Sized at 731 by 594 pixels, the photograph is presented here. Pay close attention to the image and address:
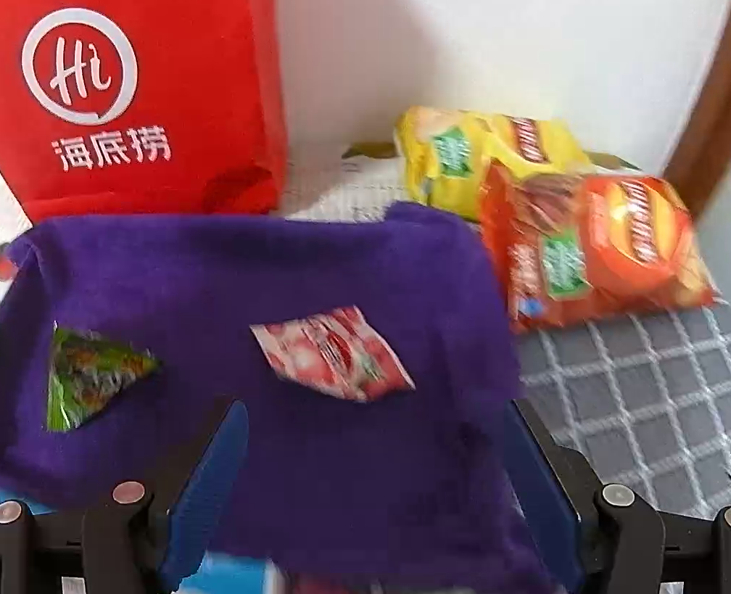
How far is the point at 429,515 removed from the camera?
0.21m

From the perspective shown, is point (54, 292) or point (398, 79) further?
point (398, 79)

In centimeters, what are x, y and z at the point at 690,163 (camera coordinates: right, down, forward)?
(39.9, -16.2, 42.3)

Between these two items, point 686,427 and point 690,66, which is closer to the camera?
point 686,427

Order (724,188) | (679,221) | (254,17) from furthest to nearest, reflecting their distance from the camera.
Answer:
(724,188) → (679,221) → (254,17)

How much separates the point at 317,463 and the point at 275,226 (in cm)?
15.5

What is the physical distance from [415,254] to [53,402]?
25.5 centimetres

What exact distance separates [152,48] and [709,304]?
0.46 meters

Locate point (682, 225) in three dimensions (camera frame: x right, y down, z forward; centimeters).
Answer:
(23.8, -5.3, 27.2)

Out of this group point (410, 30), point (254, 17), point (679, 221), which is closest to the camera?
point (254, 17)

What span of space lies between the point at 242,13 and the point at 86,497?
283 mm

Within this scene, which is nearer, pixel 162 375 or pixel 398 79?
pixel 162 375

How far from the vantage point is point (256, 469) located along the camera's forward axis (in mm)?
225

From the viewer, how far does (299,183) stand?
371mm

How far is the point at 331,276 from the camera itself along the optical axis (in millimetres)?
297

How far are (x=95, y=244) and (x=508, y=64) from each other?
38.7 centimetres

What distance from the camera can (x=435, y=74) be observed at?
36.7cm

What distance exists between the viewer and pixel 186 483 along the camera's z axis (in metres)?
0.08

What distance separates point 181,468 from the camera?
0.08m

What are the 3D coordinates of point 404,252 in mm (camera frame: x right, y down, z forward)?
(25, -29, 289)

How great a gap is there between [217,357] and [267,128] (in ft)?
0.49

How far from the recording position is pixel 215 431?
94mm

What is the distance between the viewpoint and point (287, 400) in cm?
25.0
